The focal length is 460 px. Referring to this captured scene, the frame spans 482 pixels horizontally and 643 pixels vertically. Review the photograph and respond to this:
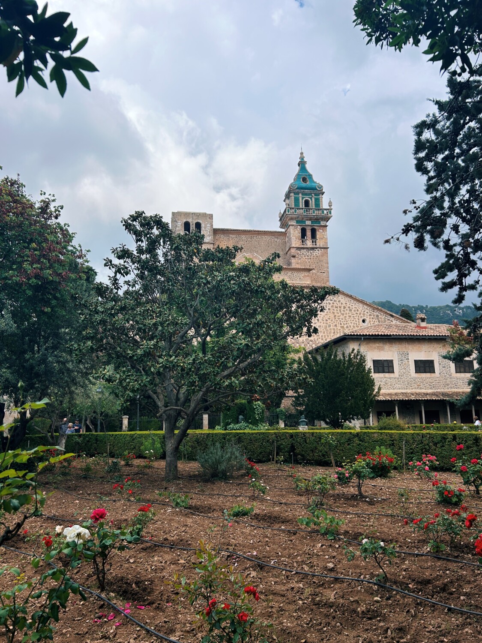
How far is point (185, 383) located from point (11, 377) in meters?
4.95

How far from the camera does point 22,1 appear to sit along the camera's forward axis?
2.03m

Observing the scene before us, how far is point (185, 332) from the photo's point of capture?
1128 cm

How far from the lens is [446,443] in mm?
13219

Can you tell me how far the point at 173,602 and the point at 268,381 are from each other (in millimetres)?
6834

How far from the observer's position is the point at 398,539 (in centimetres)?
570

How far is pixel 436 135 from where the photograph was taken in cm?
609

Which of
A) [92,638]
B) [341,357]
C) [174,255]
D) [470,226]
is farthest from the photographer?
[341,357]

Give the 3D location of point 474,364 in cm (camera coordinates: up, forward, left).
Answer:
(-253, 2678, -1370)

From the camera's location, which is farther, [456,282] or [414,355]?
[414,355]

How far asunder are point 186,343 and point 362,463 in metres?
5.48

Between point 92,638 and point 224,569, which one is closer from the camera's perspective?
point 92,638

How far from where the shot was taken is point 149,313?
10.4 metres

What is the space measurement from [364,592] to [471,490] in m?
6.40

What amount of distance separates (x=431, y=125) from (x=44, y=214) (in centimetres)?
1002

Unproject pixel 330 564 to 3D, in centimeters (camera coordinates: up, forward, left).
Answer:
(-264, 494, -97)

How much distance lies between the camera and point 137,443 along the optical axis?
18312 millimetres

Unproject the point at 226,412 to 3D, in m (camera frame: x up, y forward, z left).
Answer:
(-5.35, 26.75, 0.83)

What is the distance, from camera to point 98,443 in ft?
60.7

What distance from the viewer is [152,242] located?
11.4 metres

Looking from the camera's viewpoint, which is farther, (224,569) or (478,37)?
(224,569)

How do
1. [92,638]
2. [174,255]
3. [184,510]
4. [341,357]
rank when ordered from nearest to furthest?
[92,638] < [184,510] < [174,255] < [341,357]

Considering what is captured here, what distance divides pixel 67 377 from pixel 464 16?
11.9 metres
